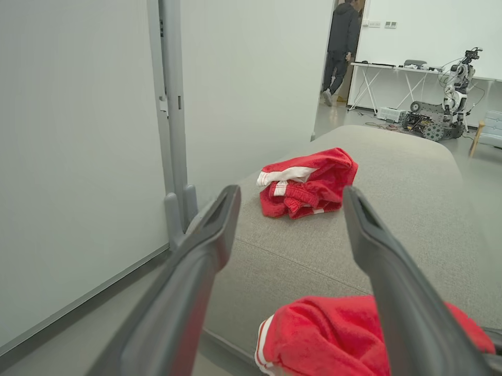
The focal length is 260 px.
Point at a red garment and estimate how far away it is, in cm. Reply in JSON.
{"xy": [303, 180], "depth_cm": 42.3}
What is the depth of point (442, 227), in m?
0.455
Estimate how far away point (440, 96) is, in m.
3.317
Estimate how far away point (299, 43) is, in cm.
110.5
